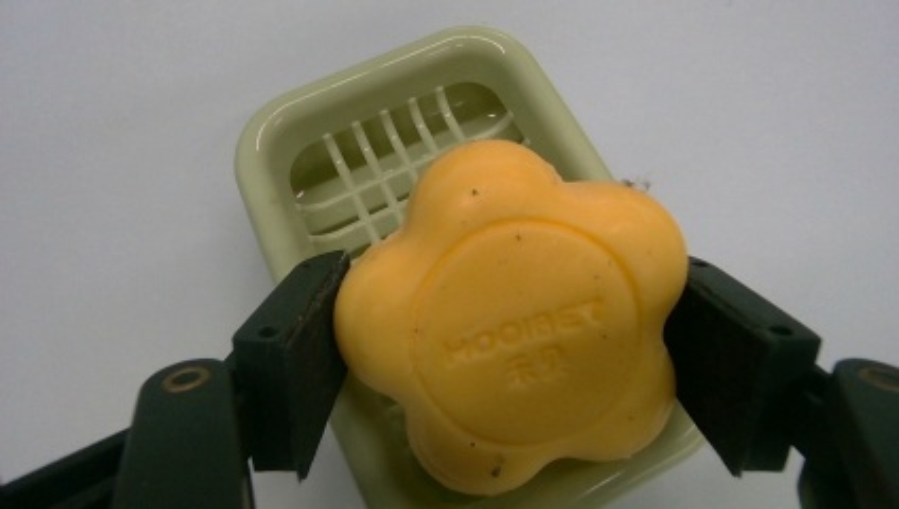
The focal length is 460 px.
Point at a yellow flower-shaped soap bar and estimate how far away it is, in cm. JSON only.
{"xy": [507, 302], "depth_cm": 7.0}
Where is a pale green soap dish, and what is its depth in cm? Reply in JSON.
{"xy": [338, 145], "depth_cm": 13.1}
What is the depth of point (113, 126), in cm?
15.3
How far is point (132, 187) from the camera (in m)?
0.147
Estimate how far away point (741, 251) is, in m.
0.144
